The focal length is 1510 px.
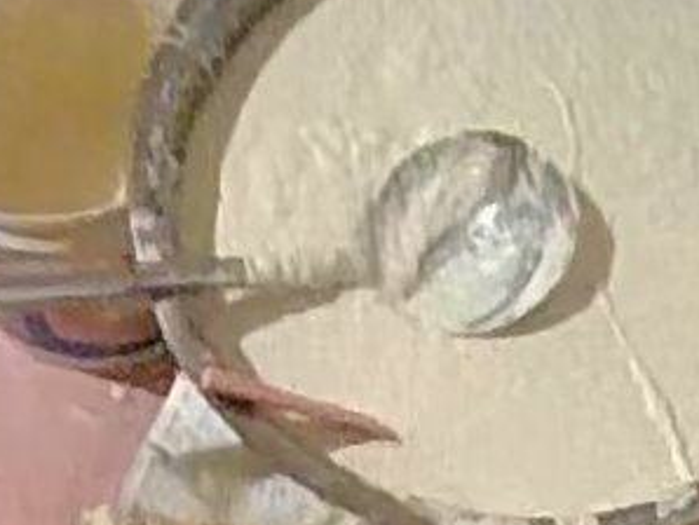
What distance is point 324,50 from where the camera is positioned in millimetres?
866

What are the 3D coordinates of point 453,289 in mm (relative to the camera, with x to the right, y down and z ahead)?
(55, 15, 808)

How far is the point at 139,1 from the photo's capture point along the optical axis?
1.42 m

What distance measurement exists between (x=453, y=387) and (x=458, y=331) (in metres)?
0.03

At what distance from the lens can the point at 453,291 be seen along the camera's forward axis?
80.7 cm

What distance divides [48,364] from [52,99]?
276 millimetres

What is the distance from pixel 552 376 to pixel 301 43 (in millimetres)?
235

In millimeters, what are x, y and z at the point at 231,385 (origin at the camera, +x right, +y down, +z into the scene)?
(-57, 59, 721)

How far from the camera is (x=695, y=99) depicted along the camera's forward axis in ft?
2.78

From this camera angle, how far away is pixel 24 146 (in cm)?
160.0

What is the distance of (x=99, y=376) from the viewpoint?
1488mm

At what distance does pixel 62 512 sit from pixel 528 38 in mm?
773

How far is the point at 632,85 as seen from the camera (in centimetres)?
85.9

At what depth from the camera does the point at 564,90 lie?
2.846ft

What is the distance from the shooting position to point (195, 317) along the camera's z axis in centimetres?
75.9

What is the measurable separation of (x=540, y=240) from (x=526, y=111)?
0.09 m

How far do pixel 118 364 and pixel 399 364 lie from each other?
2.376 feet

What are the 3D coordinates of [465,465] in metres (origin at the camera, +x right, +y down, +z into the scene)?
(0.063, 0.110, 0.815)
